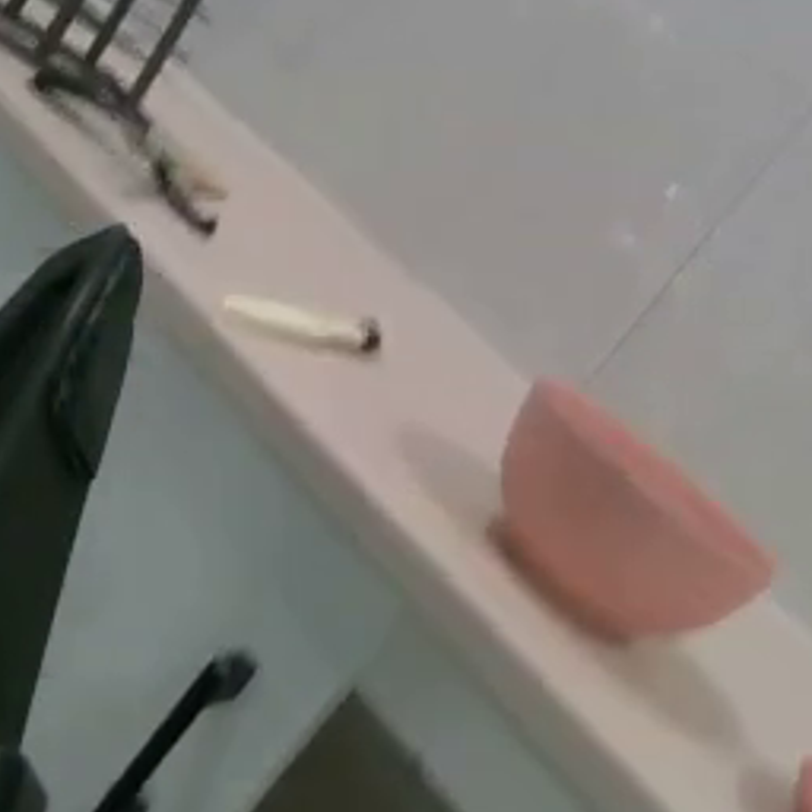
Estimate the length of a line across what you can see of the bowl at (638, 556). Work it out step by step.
Actual span: about 12.4 cm
Edges: (508, 436), (713, 626)
Span in the image = sqrt((713 - 508)^2 + (626 - 436)^2) = 280 px
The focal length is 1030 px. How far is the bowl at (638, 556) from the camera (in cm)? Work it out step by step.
Depth = focal length * actual span / span in the image = 1030 * 12.4 / 280 = 45.6 cm
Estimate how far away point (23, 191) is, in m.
0.584
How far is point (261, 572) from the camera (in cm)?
45.4
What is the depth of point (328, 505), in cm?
44.1
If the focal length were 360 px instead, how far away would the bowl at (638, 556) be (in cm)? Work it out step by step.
Depth = focal length * actual span / span in the image = 360 * 12.4 / 280 = 15.9 cm
